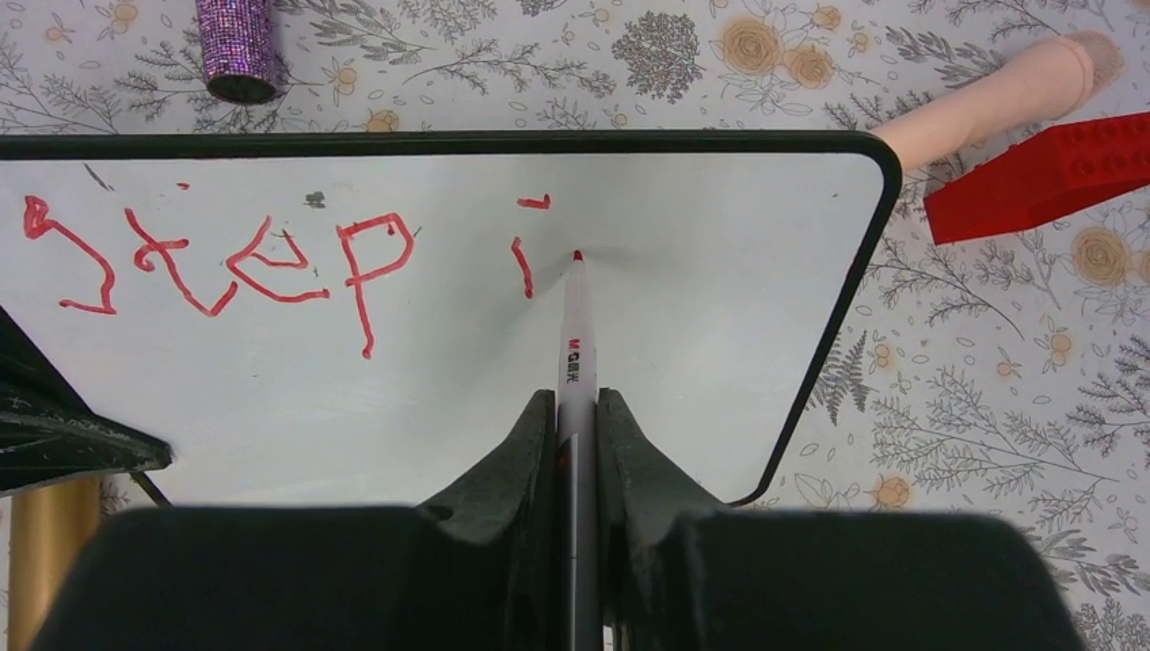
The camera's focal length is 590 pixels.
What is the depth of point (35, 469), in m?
0.233
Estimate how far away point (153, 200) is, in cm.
17.2
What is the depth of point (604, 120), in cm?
36.3
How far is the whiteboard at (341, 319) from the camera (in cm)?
20.7
